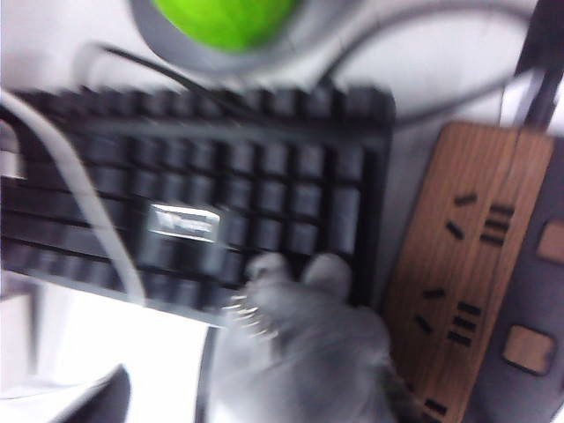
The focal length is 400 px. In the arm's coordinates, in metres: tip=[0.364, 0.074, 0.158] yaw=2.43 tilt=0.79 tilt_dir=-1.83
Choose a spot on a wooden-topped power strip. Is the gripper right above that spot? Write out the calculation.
Wooden-topped power strip: pixel (486, 171)
Spot straight below the gripper: (310, 340)
Gap right in the image ≈ 0.057 m
Gap up in the image ≈ 0.065 m
Image right, in the arm's axes = (cos(yaw), sin(yaw)) = (cos(2.43), sin(2.43)) = (-0.757, 0.653)
Image up, in the arm's axes = (-sin(yaw), cos(yaw)) = (-0.653, -0.757)
Move = gap right × image right + gap up × image up = 0.057 × (-0.757, 0.653) + 0.065 × (-0.653, -0.757) = (-0.086, -0.012) m
Target = tip + move = (0.364, 0.074) + (-0.086, -0.012) = (0.278, 0.062) m
Length of the move = √((-0.086)² + (-0.012)²) = 0.087 m
Lined up (within 0.02 m)? 0.087 ≥ 0.02, so no
